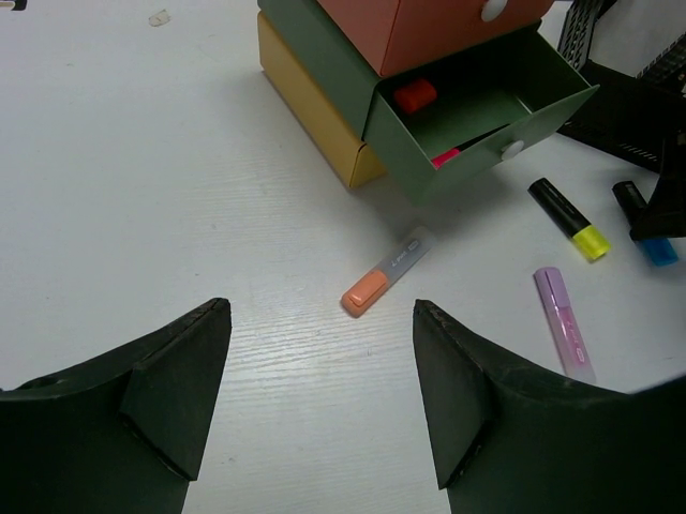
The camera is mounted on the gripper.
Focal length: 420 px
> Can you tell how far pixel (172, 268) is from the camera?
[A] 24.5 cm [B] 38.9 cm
B
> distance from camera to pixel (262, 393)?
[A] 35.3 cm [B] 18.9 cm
A
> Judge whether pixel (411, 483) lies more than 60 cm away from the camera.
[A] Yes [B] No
B
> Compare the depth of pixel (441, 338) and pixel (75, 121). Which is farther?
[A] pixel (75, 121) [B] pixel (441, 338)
A
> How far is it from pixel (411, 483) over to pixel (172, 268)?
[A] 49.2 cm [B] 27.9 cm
B
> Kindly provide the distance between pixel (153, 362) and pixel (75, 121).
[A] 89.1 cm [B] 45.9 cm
B
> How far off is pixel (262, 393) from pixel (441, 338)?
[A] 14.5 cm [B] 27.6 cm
B
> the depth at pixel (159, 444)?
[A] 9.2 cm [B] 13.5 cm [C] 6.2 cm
A
